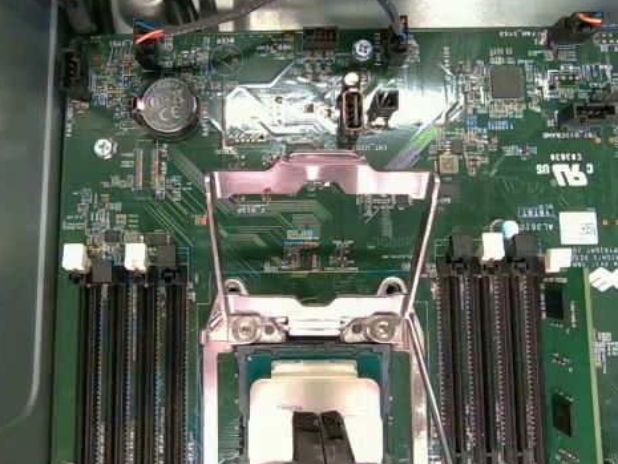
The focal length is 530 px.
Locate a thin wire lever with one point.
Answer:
(431,396)

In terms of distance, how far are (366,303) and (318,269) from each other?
20mm

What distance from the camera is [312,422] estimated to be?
149 millimetres

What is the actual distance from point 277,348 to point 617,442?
11.8 cm

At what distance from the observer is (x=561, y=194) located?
0.189m

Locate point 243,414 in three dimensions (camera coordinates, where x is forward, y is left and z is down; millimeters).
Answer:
(175, 22, 60)

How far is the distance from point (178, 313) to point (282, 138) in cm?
7.1

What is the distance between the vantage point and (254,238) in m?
0.184

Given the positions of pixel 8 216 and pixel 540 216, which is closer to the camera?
pixel 8 216

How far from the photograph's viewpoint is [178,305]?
17.9 cm

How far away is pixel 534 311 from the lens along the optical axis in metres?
0.179

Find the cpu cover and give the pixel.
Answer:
(322, 174)

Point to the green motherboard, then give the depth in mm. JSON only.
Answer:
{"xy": [495, 137], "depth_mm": 190}

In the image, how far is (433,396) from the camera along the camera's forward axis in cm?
17.8

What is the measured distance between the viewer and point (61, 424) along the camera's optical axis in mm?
176

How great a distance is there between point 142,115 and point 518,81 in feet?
0.445

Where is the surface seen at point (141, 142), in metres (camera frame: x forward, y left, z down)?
(0.186, 0.061, -0.032)

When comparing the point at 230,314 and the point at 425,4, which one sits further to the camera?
the point at 425,4

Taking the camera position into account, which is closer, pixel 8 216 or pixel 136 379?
pixel 8 216

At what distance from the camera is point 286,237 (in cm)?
18.5
